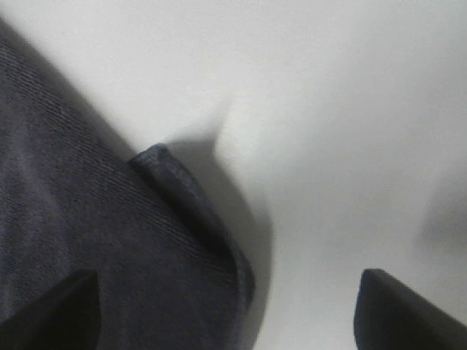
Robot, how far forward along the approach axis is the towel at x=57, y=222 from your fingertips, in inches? Approximately 3 inches
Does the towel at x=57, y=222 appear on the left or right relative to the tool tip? Left
